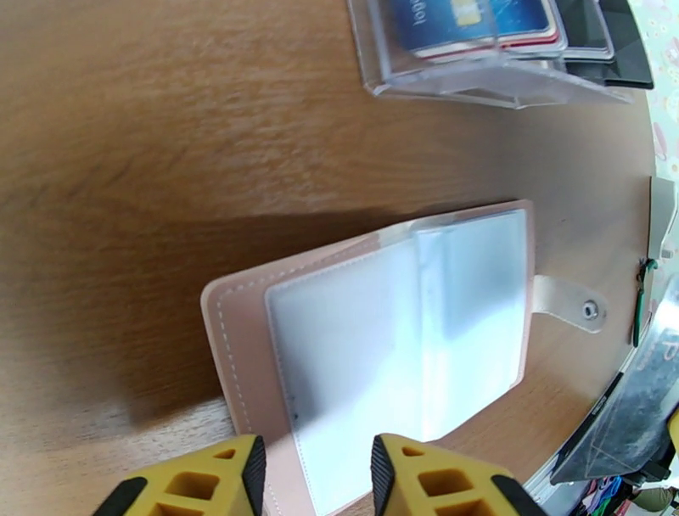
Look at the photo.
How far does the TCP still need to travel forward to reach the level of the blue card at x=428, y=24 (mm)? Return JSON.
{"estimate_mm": 59}
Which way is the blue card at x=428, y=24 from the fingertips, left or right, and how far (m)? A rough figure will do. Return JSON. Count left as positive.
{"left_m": -0.03}
